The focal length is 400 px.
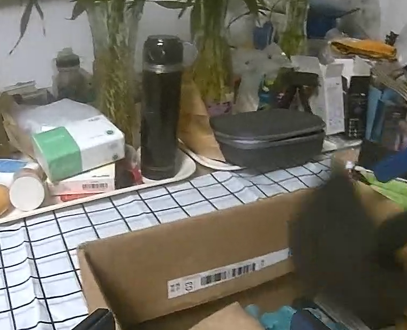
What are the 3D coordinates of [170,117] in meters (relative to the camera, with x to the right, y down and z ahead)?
(-0.052, -0.076, 0.630)

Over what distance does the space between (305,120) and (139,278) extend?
0.54 metres

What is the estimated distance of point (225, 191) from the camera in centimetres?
64.3

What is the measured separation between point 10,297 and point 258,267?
0.941 ft

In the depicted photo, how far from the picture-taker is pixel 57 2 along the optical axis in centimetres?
105.1

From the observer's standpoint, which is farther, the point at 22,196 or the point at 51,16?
the point at 51,16

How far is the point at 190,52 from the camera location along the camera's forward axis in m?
0.60

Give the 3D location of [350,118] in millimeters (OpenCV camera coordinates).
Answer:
(323, -111, 842)

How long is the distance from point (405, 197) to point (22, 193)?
606 millimetres

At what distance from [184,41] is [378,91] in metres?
0.45

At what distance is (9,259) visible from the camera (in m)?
0.46

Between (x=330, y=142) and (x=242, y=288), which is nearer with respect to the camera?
(x=242, y=288)

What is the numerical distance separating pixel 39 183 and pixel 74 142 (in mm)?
85

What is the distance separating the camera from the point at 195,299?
0.991ft

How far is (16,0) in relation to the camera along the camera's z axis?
0.99m

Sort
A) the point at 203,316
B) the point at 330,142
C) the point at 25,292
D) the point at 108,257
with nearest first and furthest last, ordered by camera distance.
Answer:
the point at 108,257, the point at 203,316, the point at 25,292, the point at 330,142

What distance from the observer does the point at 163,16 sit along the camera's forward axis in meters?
1.17

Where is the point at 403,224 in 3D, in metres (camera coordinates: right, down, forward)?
(0.107, 0.029, 0.193)

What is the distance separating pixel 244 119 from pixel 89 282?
0.56m

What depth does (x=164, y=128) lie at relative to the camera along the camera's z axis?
63.2 centimetres

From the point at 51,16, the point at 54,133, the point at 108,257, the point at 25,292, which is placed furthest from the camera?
the point at 51,16

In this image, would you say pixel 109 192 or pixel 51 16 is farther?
pixel 51 16

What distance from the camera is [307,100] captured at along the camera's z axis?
2.817ft
